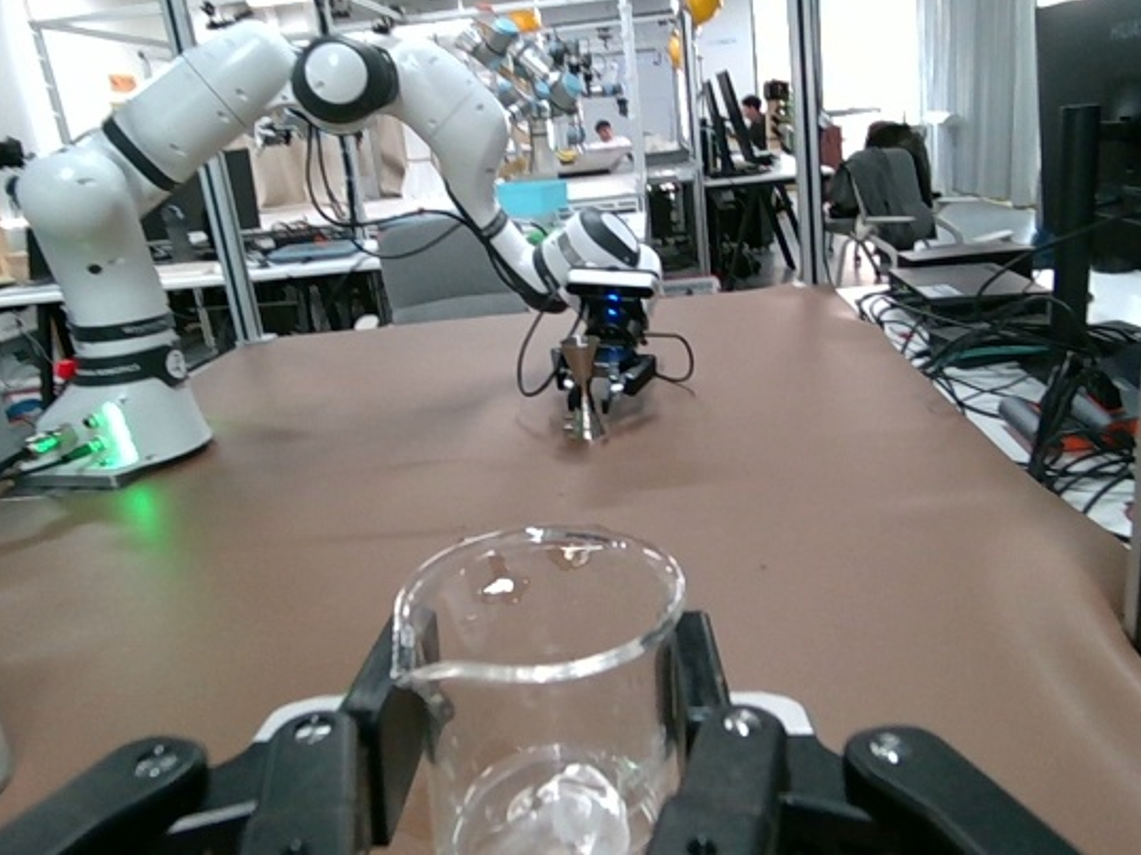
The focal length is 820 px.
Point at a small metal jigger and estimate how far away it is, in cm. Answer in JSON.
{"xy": [580, 346], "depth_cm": 95.6}
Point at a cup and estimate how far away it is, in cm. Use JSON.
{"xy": [531, 633], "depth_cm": 16.4}
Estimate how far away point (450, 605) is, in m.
0.155
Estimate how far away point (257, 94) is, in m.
0.985
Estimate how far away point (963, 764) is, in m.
0.105
